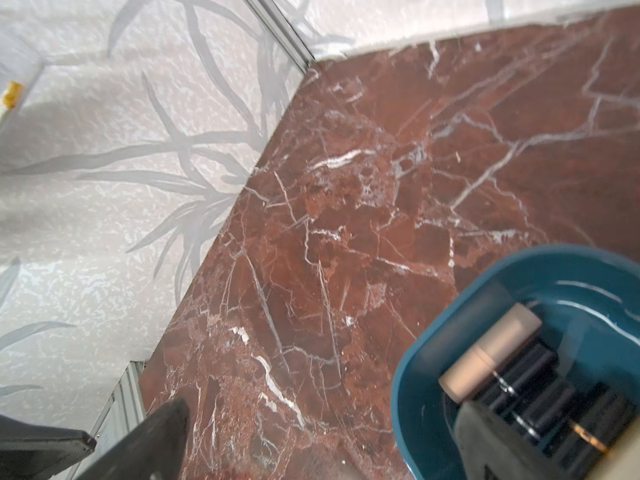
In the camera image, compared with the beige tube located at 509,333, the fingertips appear lower.
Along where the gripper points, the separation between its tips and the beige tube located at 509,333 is 10.1 cm.
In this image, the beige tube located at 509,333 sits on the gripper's right.
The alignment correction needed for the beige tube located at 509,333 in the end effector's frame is 13.6 cm right and 5.7 cm down.
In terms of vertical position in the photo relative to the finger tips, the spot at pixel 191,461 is further down.
